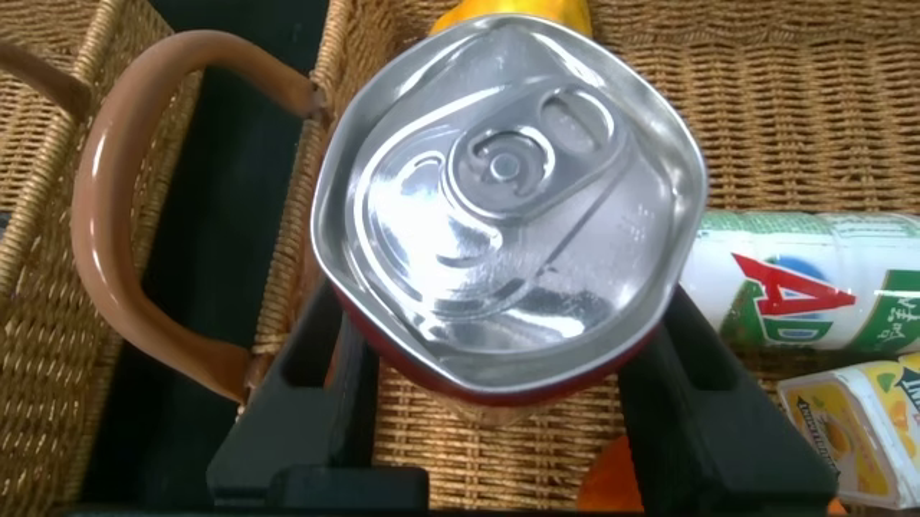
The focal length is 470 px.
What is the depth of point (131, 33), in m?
0.23
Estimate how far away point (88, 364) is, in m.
0.21
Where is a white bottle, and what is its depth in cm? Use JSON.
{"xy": [805, 280], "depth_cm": 15.5}
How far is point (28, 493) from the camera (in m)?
0.19
